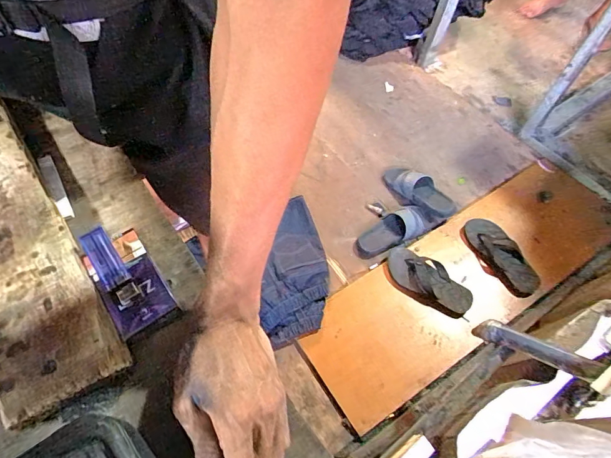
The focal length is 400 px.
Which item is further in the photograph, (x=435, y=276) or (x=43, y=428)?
(x=435, y=276)

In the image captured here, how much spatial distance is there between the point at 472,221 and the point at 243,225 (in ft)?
4.038

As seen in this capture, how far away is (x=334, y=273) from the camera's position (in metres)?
1.315

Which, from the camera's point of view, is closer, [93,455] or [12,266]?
[93,455]

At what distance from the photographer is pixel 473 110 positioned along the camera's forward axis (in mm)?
1801

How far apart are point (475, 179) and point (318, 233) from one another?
2.219 feet

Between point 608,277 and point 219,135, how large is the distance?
3.824ft

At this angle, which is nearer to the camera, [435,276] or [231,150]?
[231,150]

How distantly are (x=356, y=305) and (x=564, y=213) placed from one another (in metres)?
0.869

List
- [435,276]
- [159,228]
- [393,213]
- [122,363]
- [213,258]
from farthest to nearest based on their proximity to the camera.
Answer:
[393,213]
[435,276]
[159,228]
[122,363]
[213,258]

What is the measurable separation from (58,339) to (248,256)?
0.180m

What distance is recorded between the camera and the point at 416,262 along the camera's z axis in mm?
1297

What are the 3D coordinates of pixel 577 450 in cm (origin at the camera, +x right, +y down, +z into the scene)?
(29.0, 23.6, 42.7)

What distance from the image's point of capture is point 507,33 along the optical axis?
202.5 cm

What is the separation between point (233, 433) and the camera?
27.3cm

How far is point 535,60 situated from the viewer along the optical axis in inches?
76.85

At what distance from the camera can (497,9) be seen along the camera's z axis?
7.108ft

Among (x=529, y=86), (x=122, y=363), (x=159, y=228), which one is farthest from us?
(x=529, y=86)

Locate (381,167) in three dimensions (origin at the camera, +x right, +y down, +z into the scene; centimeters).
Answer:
(29.8, -24.1, 156.3)

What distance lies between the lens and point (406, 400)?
3.723 ft

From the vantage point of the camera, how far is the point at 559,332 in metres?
0.872

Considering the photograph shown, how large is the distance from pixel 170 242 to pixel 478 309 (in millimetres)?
1117

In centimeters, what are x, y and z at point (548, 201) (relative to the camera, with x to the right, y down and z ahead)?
(91.0, -10.2, 150.2)
